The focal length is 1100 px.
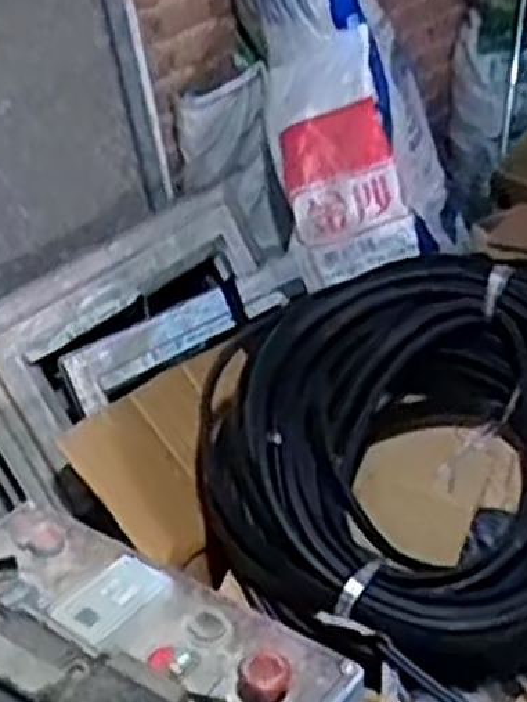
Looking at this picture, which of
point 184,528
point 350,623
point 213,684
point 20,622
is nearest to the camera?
point 20,622

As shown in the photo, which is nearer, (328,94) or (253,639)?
(253,639)

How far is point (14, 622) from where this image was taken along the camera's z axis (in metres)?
0.742

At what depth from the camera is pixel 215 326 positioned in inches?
74.37

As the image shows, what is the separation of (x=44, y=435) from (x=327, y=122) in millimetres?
816

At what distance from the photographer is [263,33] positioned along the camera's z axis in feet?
7.440

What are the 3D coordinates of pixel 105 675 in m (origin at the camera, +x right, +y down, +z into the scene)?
(-0.103, 0.211, 0.698)

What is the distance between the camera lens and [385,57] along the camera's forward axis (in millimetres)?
2295

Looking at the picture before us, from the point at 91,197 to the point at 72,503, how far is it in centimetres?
58.2

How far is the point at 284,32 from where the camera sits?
86.37 inches

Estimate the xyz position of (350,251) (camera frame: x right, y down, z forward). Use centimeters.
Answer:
(16.7, -18.8, 211.9)

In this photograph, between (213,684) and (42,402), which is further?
(42,402)

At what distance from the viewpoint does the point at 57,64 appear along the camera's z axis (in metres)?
1.868

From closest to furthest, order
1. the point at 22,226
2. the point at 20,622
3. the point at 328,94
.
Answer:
the point at 20,622
the point at 22,226
the point at 328,94

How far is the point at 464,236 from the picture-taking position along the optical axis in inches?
104.71

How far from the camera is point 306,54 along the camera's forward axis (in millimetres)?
2183

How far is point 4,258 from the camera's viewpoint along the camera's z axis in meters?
1.830

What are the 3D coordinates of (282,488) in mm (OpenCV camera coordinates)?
(26, 187, 1485)

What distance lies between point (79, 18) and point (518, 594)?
118.7 cm

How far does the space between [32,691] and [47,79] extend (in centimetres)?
135.2

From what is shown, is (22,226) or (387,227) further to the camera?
(387,227)

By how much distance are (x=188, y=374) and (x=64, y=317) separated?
0.237m

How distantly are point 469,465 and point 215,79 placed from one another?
1123 millimetres
